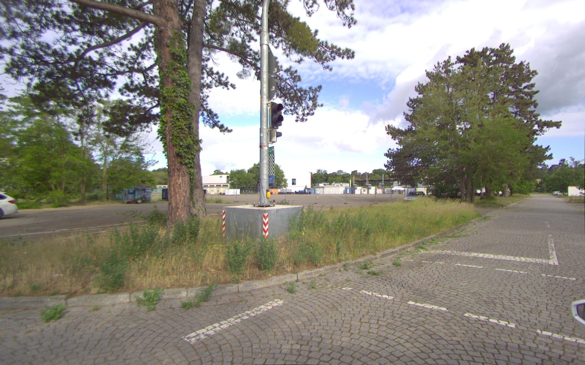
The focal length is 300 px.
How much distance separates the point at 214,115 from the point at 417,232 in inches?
438

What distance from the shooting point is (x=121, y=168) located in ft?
97.0

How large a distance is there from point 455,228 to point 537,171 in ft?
219

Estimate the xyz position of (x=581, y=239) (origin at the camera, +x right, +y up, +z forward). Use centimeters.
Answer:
(850, -157, 888)

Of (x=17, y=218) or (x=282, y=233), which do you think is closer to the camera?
(x=282, y=233)

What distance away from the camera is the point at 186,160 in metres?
8.77

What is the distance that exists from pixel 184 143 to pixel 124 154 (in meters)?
22.6

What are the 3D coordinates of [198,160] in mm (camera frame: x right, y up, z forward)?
(-3356, 827, 10463)

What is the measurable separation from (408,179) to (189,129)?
118 feet

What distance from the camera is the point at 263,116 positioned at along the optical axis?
723 centimetres

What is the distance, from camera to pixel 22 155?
20.8 meters

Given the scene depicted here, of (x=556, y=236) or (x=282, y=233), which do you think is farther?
(x=556, y=236)

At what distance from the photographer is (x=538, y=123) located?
3623 cm

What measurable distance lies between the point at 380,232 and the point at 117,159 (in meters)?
26.8

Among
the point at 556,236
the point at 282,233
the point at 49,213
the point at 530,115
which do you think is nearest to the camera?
the point at 282,233

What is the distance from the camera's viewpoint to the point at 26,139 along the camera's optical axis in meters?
22.2

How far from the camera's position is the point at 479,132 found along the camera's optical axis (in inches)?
1217

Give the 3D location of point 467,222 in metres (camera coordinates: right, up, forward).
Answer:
(8.37, -1.78, 14.56)

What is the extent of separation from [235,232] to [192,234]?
1032 millimetres

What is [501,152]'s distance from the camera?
91.7 feet

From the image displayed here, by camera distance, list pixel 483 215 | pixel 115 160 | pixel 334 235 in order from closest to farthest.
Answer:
pixel 334 235 → pixel 483 215 → pixel 115 160

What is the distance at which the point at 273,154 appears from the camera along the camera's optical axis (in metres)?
7.14

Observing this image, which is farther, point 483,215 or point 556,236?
point 483,215
